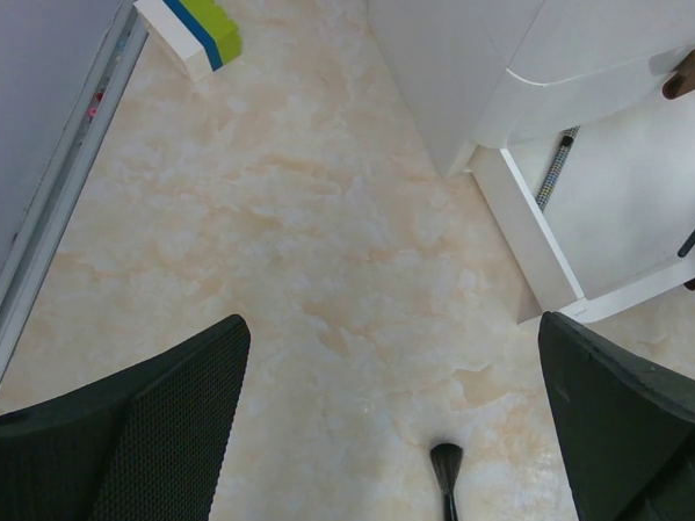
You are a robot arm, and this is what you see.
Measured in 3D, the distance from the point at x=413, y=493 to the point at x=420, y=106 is 0.29 m.
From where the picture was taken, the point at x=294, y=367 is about 0.37 m away.
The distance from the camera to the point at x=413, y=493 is 0.35 m.
